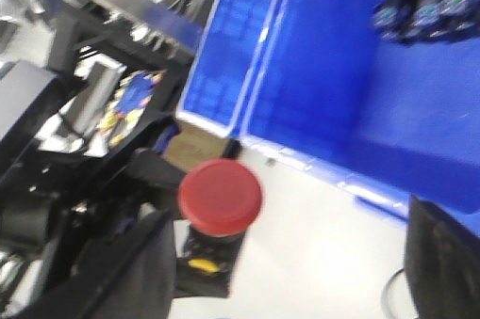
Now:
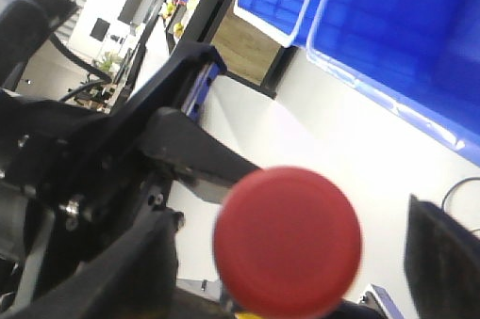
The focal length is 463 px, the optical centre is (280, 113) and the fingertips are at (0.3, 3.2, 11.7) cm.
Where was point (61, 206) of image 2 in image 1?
[72, 208]
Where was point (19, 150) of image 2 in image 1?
[43, 174]
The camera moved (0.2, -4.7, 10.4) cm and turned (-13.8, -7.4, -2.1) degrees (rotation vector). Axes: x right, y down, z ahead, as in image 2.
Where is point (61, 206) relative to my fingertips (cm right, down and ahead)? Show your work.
Match in image 1: (72, 208)
Lens distortion: small
Without the rotation = (72, 208) rotated by (13.8, 7.4, 2.1) degrees = (142, 87)
Parallax in y = 87 - 206 = -119 px
Pixels from centre = 87 - 113 = -26 px
Depth = (focal length · move down - pixels from centre · move ahead) / parallax = (463 · (-4.7) - (-26) · 10.4) / (-119) = (-2176.1 - (-270.4)) / (-119) = -1905.7 / (-119) = 16.0 cm
Right of the camera = (x - centre x) · depth / focal length = (61 - 280) · 16.0 / 463 = -7.6 cm
Down from the camera = (y - centre y) · depth / focal length = (206 - 113) · 16.0 / 463 = 3.2 cm
From the fingertips = (right, down, depth) - fingertips = (-7.6, 3.2, 16.0) - (0.3, 3.2, 11.7) = (-7.9, 0.0, 4.3) cm
Would the fingertips close on that exact spot? no
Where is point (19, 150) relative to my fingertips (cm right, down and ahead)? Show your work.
Match in image 1: (43, 174)
Lens distortion: small
Without the rotation = (43, 174) rotated by (13.8, 7.4, 2.1) degrees = (114, 54)
Parallax in y = 54 - 150 = -96 px
Pixels from centre = 54 - 113 = -59 px
Depth = (focal length · move down - pixels from centre · move ahead) / parallax = (463 · (-4.7) - (-59) · 10.4) / (-96) = (-2176.1 - (-613.6)) / (-96) = -1562.5 / (-96) = 16.3 cm
Right of the camera = (x - centre x) · depth / focal length = (19 - 280) · 16.3 / 463 = -9.2 cm
Down from the camera = (y - centre y) · depth / focal length = (150 - 113) · 16.3 / 463 = 1.3 cm
From the fingertips = (right, down, depth) - fingertips = (-9.2, 1.3, 16.3) - (0.3, 3.2, 11.7) = (-9.5, -1.9, 4.6) cm
Would the fingertips close on that exact spot? no
